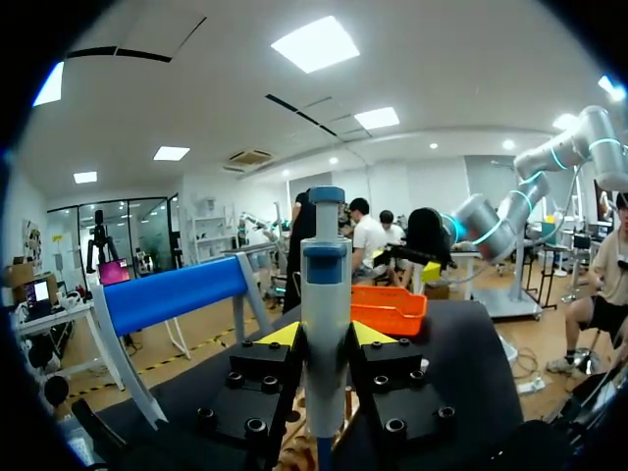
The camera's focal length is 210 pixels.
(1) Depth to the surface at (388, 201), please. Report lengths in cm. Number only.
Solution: 515.4
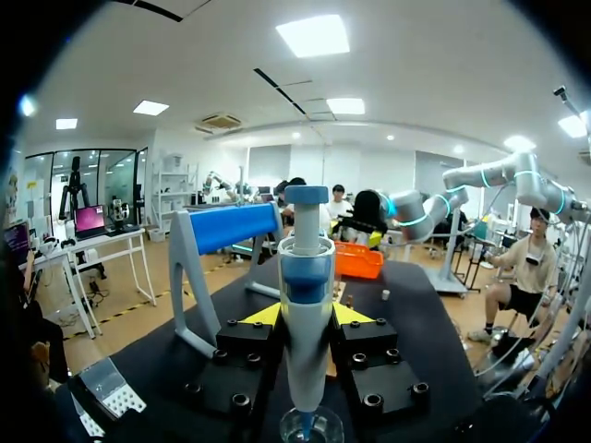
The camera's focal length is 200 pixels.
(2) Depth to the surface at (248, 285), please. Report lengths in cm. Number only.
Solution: 57.3
